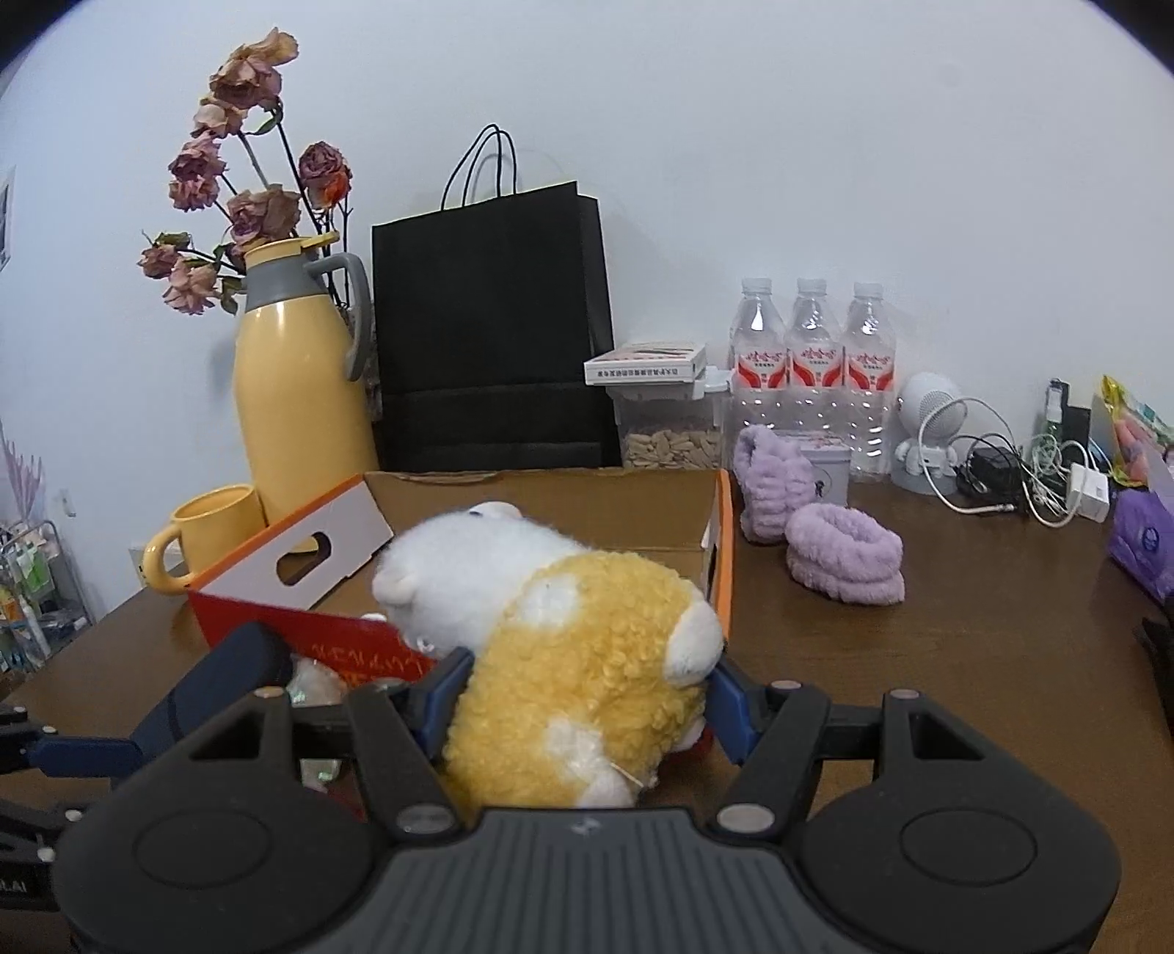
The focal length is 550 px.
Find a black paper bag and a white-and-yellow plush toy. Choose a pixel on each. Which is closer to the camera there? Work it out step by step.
Black paper bag: at (491, 296), depth: about 51.5 cm
White-and-yellow plush toy: at (596, 650), depth: about 11.7 cm
Compare the depths: 11.7 < 51.5
Answer: white-and-yellow plush toy
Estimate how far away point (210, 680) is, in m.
0.216
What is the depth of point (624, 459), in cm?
54.2
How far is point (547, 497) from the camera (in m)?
0.448
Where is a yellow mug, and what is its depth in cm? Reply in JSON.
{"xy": [213, 521], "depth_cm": 41.7}
